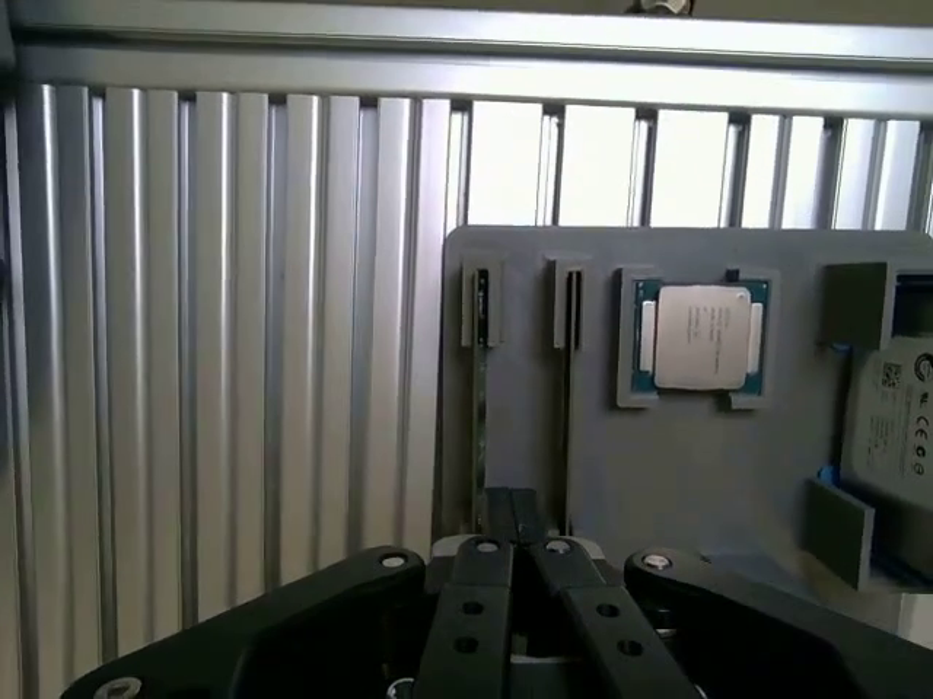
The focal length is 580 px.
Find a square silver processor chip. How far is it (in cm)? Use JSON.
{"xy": [704, 321], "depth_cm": 23.1}
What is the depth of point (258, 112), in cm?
25.0
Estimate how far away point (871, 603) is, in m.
0.256
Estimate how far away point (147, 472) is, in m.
0.268
